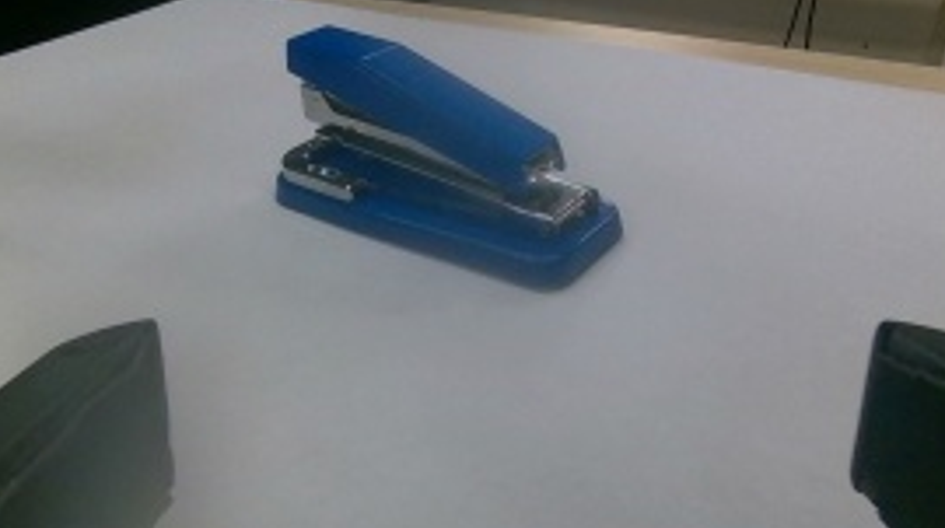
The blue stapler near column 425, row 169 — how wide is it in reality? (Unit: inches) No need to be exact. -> Just about 2 in.
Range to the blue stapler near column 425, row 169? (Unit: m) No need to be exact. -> Somewhere near 0.27 m.
